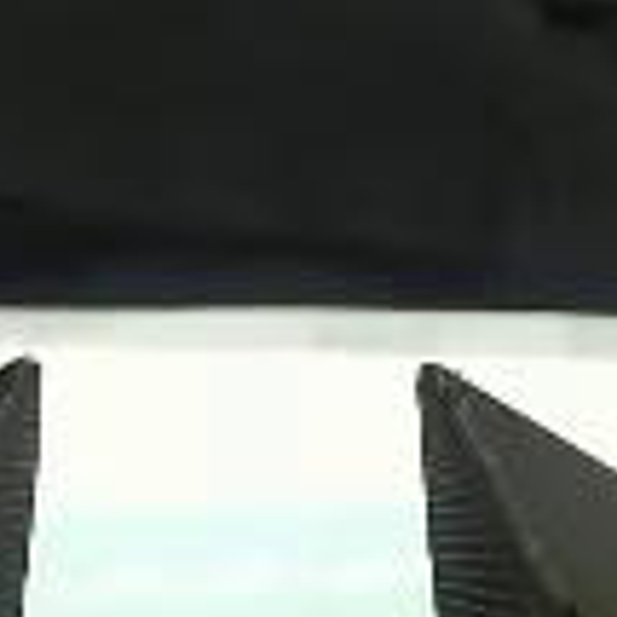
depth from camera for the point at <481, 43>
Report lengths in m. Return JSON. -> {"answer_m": 0.38}
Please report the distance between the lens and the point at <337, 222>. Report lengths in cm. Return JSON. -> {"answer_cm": 36}
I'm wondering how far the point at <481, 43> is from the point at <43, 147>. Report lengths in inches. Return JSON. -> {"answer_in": 5}
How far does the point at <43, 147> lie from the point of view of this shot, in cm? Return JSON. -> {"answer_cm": 33}
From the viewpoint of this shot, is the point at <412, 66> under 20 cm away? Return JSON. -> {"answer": false}
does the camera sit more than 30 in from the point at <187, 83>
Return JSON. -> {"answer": false}
